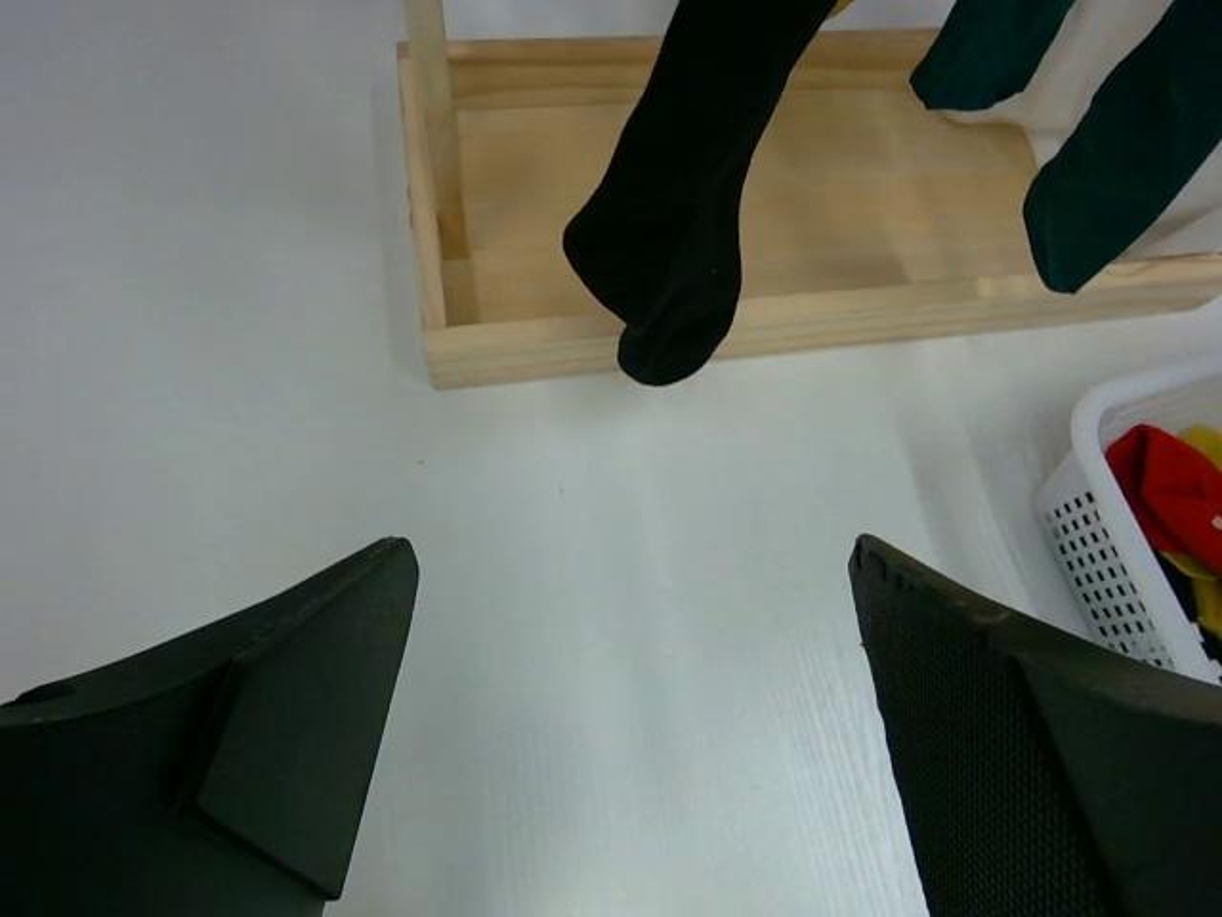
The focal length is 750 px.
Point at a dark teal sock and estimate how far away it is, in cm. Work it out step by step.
Position in the image: (1148, 132)
Endpoints: (1090, 107), (1182, 184)
Apparent span = √((1182 - 1090)² + (184 - 107)²) = 120 px
Actual span ≈ 5.5 cm
Depth = focal length × actual span / apparent span = 750 × 5.5 / 120 = 34.4 cm
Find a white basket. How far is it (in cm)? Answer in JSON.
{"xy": [1117, 549], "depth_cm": 37.4}
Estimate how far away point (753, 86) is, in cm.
24.5
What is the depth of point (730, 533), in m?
0.458
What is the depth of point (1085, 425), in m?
0.393
